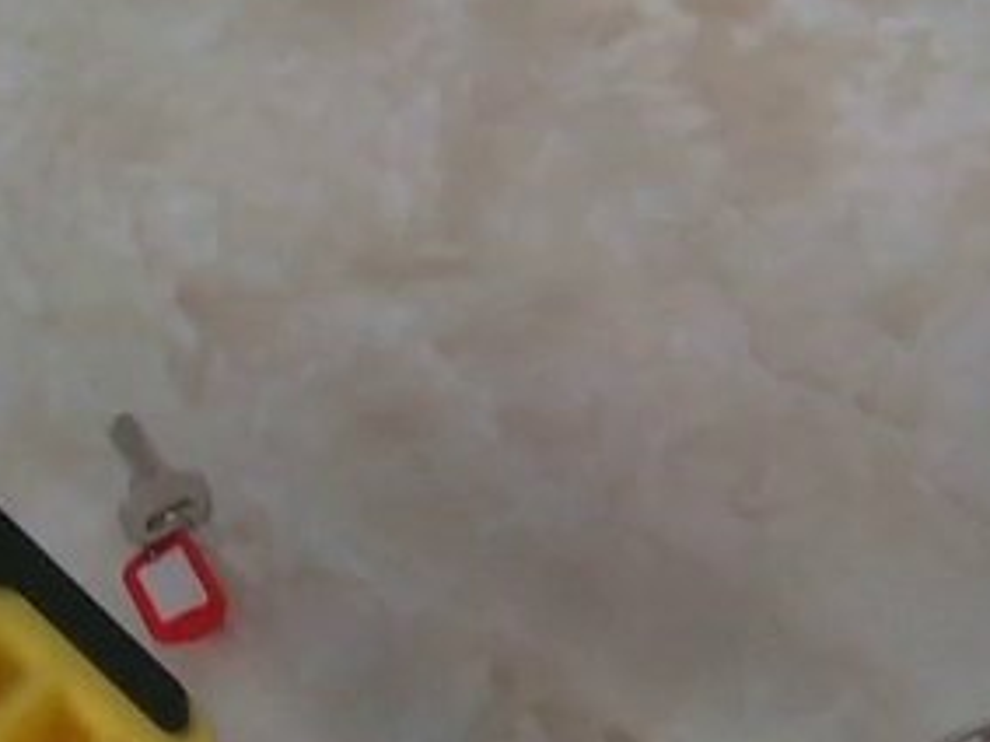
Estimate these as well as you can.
> Ignoring the half of the frame that the red tag seen at (173, 586) is missing from, which half remains to look at, left or right?
A) left
B) right
A
> Starting from the middle of the photo, should the arm slide left or right to avoid the silver key seen at (166, 502)?
A) right
B) left
A
